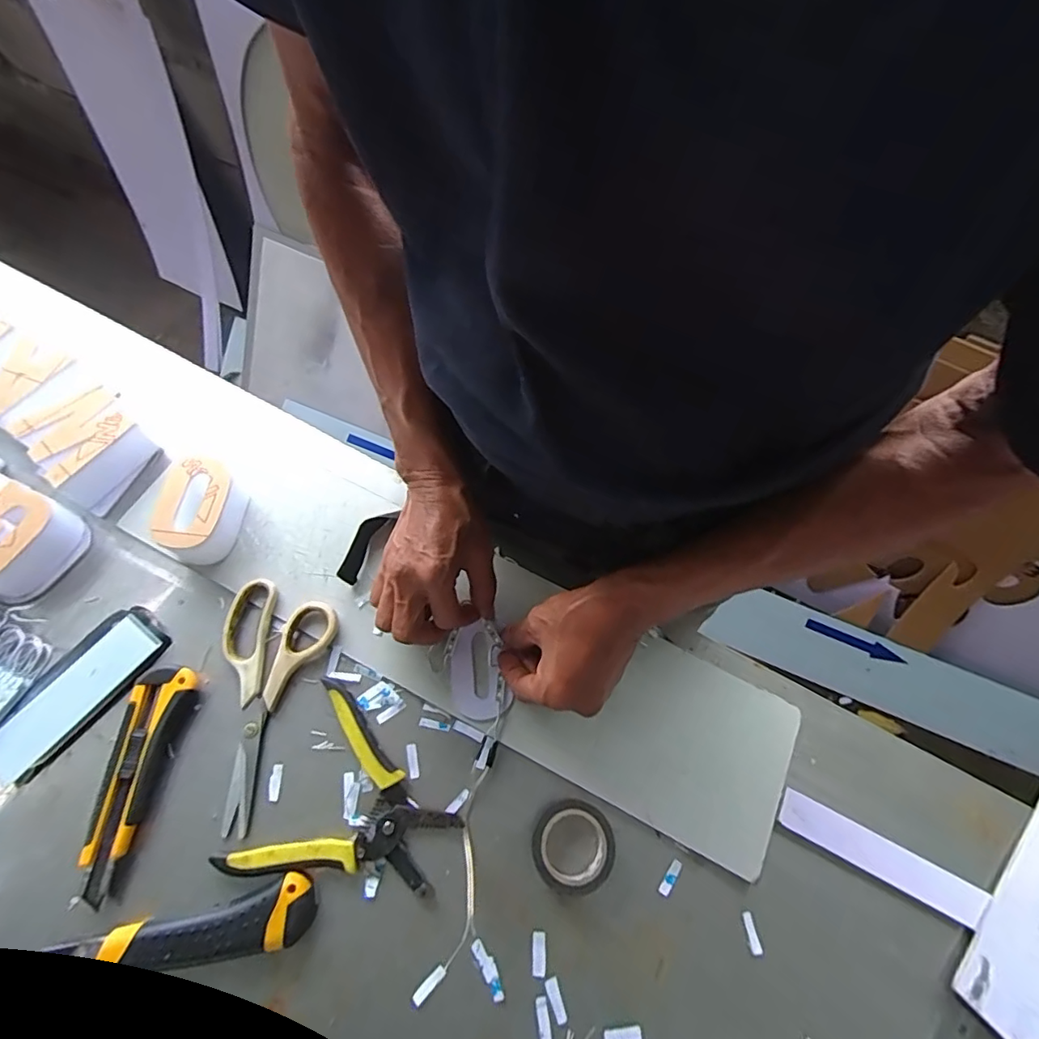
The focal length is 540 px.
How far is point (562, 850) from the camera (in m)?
0.390
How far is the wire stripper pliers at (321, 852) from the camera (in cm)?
39.8
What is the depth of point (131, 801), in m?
0.389
